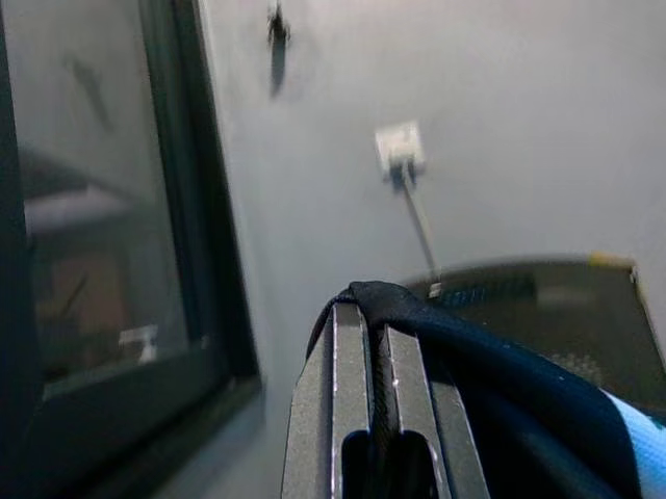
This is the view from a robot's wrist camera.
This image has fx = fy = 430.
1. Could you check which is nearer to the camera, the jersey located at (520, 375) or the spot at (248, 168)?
jersey located at (520, 375)
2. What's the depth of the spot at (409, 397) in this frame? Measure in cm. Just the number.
7.1
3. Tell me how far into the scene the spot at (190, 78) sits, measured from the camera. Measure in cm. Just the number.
86.0
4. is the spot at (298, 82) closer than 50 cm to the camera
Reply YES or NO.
NO
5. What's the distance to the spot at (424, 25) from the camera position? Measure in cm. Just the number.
87.6
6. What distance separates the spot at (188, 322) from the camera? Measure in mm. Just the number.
726
